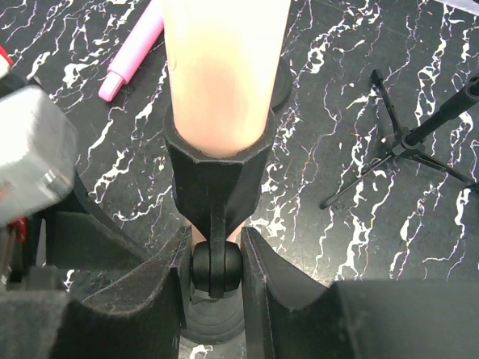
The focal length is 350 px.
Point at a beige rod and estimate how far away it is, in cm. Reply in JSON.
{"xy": [224, 26], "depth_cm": 8.0}
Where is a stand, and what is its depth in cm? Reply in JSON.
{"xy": [408, 148], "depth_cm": 41.5}
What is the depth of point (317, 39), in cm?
51.2
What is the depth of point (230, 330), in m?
0.403
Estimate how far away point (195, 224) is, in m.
0.139
